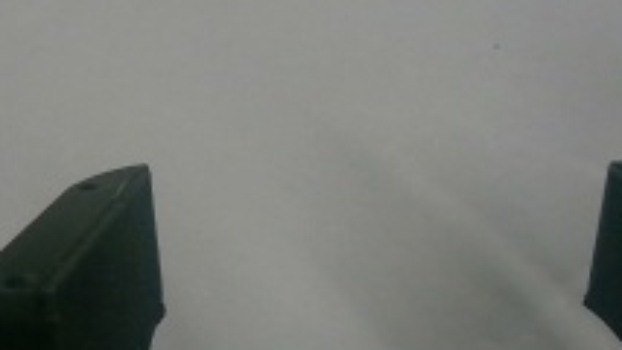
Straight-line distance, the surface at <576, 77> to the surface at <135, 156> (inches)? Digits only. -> 4.3
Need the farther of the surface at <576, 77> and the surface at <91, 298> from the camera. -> surface at <576, 77>
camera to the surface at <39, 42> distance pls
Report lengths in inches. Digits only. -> 7.6
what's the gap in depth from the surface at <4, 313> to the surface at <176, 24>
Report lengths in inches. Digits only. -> 4.5
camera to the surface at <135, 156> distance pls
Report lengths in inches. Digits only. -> 6.6
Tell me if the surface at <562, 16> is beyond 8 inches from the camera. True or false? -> False.
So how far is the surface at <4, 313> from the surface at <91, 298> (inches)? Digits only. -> 0.4
